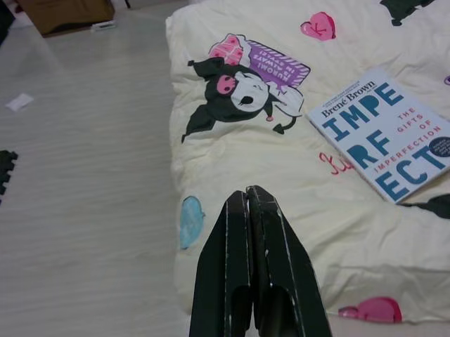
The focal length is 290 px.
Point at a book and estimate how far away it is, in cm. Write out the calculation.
Position in the image: (385, 134)
Opposite edges: (346, 88), (434, 177)
Span in the image = √((434 - 346)² + (177 - 88)²) = 125 px
Real span ≈ 19.6 cm
Distance = focal length × real span / span in the image = 290 × 19.6 / 125 = 45.5 cm
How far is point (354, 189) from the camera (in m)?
0.396
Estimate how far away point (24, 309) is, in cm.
81.9
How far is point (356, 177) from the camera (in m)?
0.420
